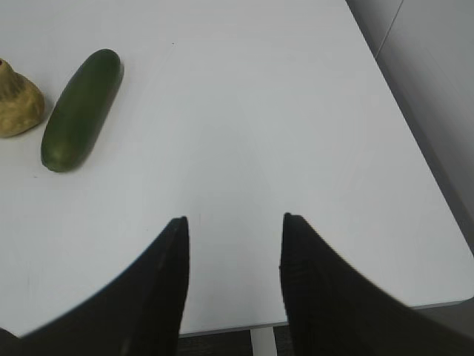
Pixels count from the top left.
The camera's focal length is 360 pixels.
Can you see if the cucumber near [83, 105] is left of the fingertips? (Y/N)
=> Y
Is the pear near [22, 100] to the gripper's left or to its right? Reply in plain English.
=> Left, as far as I can tell.
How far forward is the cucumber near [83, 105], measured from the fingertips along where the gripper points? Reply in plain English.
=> 29.0 centimeters more.
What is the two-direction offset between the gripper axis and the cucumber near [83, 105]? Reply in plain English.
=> Move the gripper 15.8 centimeters to the left and 3.2 centimeters down.
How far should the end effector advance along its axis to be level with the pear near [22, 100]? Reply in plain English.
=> 28.4 centimeters more.
